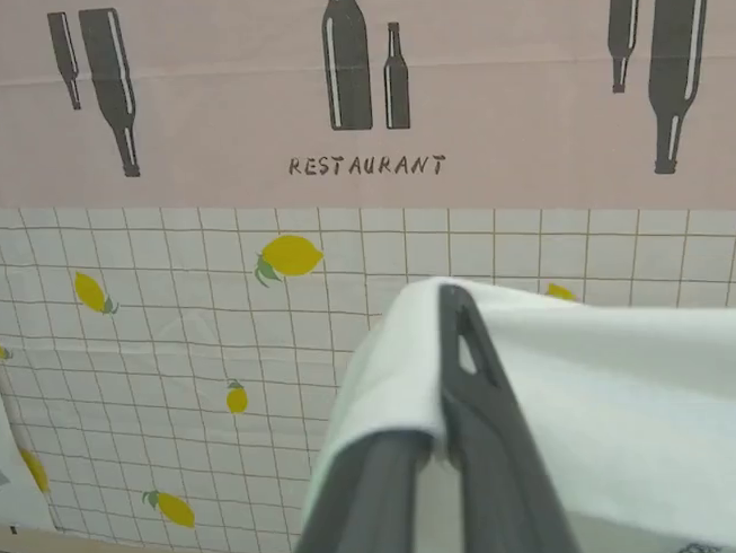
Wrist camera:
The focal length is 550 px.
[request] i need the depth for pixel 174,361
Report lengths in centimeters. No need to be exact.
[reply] Approximately 76 centimetres.
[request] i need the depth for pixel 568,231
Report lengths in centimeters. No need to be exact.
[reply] Approximately 58 centimetres.
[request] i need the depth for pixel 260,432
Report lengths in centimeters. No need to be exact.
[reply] Approximately 77 centimetres.
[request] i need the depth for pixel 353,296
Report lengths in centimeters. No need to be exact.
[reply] Approximately 67 centimetres.
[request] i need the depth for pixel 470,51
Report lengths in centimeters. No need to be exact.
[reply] Approximately 54 centimetres.
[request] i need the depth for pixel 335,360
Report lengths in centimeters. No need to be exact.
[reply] Approximately 70 centimetres.
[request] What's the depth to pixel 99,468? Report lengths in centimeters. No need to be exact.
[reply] Approximately 87 centimetres.
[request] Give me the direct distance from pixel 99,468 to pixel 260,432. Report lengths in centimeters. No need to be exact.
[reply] Approximately 29 centimetres.
